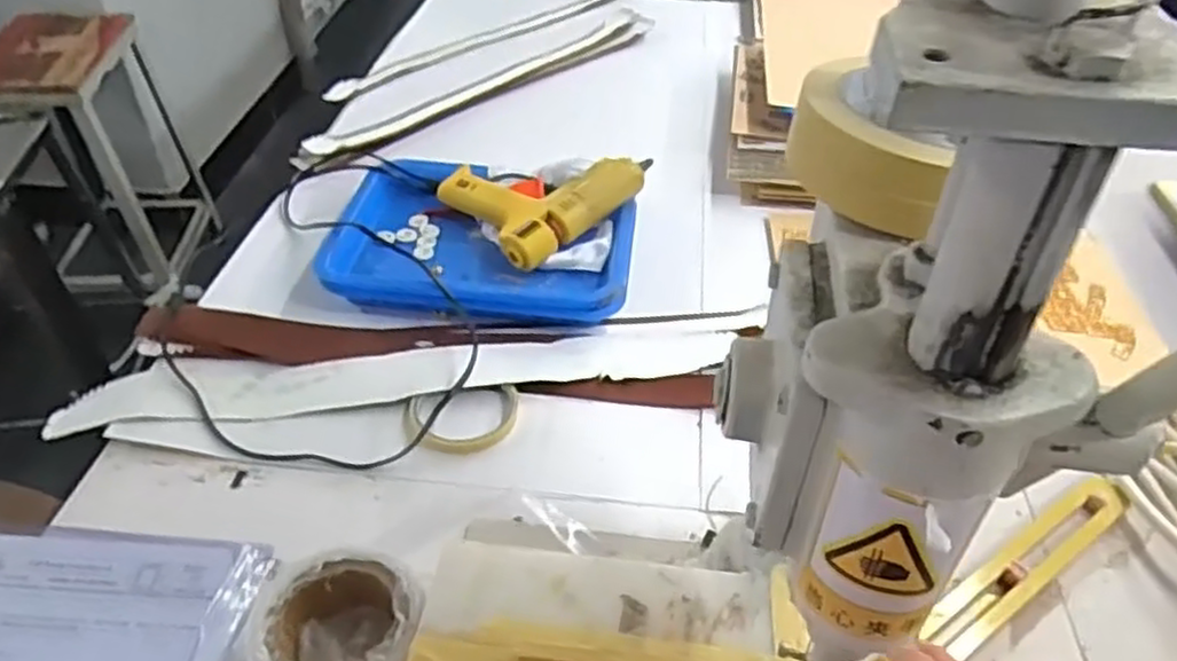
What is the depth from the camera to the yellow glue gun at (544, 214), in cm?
85.8
